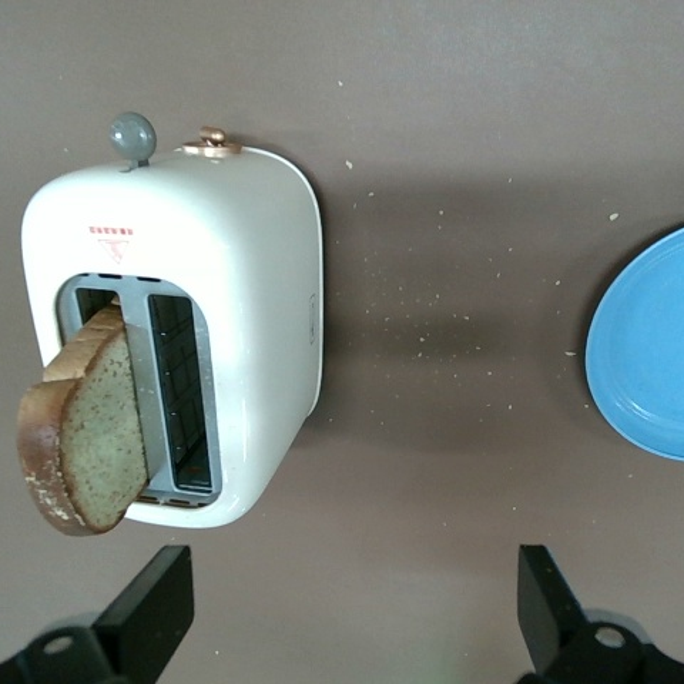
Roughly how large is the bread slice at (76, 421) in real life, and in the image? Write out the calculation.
Actual span ≈ 9.8 cm
Opposite edges: (65, 347), (93, 533)
Span in pixels = sqrt((93 - 65)^2 + (533 - 347)^2) = 188 px
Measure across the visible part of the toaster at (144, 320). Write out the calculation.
Actual span ≈ 18.7 cm
Opposite edges: (33, 320), (321, 320)
Span in pixels = 321 - 33 = 288 px
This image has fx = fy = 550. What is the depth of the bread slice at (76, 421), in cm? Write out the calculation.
Depth = focal length * actual span / span in pixels = 550 * 9.8 / 188 = 28.7 cm
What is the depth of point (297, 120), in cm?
39.6
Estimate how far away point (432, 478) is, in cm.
50.7
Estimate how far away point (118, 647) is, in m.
0.11
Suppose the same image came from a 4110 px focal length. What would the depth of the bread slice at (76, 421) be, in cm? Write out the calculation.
Depth = focal length * actual span / span in pixels = 4110 * 9.8 / 188 = 214.2 cm
